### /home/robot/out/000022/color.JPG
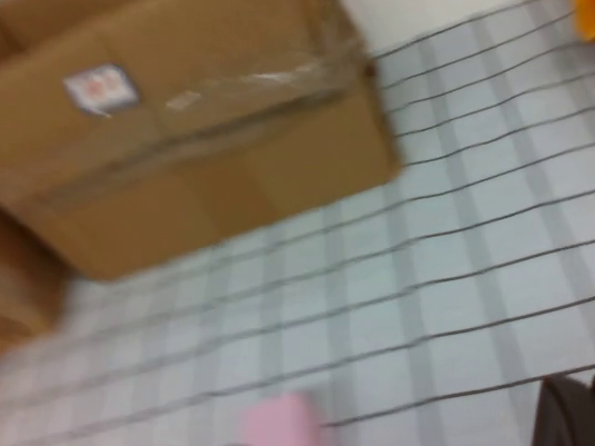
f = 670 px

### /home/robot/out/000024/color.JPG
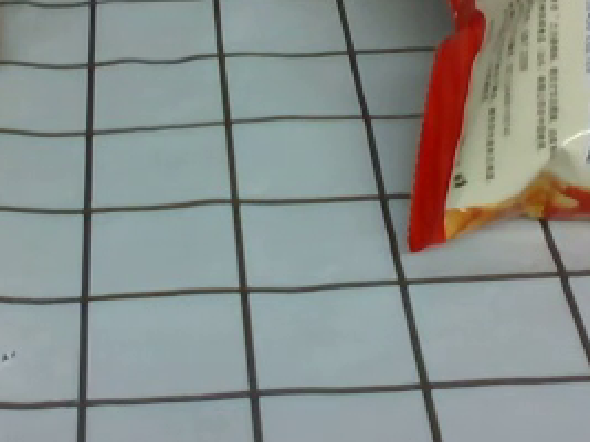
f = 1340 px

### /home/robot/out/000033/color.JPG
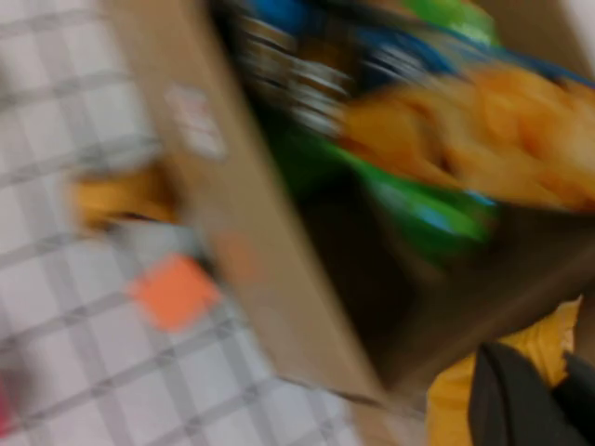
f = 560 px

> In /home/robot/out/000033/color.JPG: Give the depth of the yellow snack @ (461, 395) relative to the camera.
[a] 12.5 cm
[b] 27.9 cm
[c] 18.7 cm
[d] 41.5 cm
a
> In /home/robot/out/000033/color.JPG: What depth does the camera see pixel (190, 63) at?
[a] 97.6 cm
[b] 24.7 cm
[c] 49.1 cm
b
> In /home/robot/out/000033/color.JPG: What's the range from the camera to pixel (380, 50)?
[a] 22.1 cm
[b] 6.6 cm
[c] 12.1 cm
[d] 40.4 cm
a
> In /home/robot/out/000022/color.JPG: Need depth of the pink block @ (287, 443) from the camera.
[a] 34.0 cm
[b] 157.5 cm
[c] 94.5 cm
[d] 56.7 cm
a
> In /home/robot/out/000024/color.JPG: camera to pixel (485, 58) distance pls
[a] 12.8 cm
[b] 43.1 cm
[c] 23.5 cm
b
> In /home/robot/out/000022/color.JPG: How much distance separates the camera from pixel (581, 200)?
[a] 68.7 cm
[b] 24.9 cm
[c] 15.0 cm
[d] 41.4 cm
d
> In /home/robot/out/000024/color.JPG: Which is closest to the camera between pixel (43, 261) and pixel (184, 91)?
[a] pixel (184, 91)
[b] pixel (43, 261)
b
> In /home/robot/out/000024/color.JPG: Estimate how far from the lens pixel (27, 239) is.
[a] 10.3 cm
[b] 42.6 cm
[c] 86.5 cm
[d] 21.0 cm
b
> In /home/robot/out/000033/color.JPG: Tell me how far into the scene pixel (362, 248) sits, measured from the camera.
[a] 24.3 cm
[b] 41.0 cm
b
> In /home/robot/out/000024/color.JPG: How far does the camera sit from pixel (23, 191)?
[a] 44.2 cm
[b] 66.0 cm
a
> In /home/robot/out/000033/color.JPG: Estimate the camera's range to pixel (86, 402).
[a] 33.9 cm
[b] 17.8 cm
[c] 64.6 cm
a
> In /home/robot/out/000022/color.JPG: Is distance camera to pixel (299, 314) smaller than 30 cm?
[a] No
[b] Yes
a
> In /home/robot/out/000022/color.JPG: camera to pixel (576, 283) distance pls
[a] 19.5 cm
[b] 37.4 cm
b
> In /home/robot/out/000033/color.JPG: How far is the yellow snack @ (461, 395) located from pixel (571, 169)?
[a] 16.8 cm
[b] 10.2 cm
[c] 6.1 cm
a
